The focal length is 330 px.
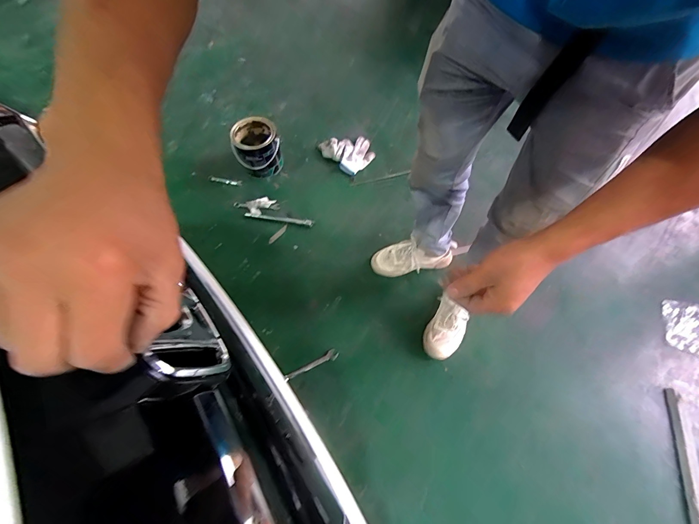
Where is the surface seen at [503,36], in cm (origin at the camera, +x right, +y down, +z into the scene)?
(22.4, -32.9, 48.5)

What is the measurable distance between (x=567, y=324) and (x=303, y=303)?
876 mm

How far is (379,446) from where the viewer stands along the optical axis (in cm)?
88.9

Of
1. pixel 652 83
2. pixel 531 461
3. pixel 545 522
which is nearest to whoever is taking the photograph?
pixel 652 83

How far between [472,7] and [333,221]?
2.593 ft

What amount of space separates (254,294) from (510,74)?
88.4 cm

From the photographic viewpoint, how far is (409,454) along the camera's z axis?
88.3 centimetres

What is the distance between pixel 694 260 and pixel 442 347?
3.135 feet

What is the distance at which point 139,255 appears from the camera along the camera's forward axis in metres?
0.169

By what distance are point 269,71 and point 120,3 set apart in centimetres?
172.1

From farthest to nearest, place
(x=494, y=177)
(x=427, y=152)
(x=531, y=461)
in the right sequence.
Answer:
(x=494, y=177)
(x=531, y=461)
(x=427, y=152)

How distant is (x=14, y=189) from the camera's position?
17.1 centimetres

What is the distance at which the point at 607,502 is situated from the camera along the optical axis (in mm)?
834

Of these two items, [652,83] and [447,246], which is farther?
[447,246]

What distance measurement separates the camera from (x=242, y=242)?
3.851 feet

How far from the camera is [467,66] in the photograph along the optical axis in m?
0.555

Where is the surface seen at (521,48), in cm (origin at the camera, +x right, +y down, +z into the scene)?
(24.5, -30.5, 47.6)

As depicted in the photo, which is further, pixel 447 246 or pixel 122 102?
pixel 447 246

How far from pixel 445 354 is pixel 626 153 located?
0.659m

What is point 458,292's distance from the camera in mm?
422

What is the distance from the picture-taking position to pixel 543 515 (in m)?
0.821

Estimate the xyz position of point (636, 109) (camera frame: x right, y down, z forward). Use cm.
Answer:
(38.6, -20.6, 44.9)

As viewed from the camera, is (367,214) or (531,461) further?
(367,214)
